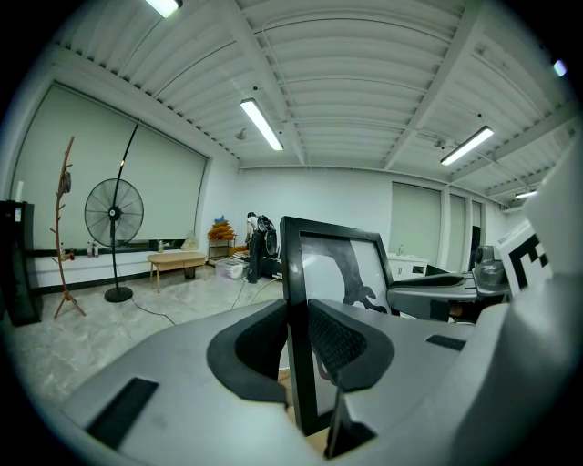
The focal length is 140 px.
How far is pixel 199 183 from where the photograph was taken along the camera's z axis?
2524 mm

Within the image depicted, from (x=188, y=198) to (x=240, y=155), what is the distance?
1.65 metres

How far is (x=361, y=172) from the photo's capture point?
276.8cm

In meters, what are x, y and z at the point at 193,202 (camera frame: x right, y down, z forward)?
(-2.093, -0.656, 2.487)

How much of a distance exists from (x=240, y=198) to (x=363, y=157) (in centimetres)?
310.1

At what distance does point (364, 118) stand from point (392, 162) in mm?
1175

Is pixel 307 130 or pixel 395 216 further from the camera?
pixel 395 216

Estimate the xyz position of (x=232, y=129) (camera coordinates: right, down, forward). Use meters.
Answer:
(-1.117, -1.922, 2.062)

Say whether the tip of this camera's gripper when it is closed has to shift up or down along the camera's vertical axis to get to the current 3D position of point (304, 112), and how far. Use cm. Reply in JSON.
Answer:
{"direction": "up", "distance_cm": 182.0}

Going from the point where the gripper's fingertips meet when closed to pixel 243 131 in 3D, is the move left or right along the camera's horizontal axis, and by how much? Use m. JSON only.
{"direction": "left", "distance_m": 0.790}

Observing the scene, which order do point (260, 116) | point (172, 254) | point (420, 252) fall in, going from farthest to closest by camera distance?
1. point (420, 252)
2. point (172, 254)
3. point (260, 116)

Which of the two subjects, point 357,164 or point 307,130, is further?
point 357,164

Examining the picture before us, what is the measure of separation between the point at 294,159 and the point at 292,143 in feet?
2.55

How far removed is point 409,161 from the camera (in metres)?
2.19

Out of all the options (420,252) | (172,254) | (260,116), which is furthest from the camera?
(420,252)

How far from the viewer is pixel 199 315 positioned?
3.895 ft

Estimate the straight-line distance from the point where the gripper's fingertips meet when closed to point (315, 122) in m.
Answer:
2.50

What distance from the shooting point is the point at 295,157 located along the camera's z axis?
9.719 ft

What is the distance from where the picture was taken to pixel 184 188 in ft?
7.27

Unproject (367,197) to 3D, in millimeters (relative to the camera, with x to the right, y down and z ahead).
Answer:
(1613, -800, 2738)

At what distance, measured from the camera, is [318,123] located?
71.26 inches

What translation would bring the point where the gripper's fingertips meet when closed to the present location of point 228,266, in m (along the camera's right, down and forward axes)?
(-1.191, 0.539, 2.221)

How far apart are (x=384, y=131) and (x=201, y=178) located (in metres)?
3.59

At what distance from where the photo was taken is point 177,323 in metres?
0.95

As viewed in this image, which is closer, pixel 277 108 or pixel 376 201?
pixel 277 108

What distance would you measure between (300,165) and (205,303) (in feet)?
10.22

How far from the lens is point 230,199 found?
128.83 inches
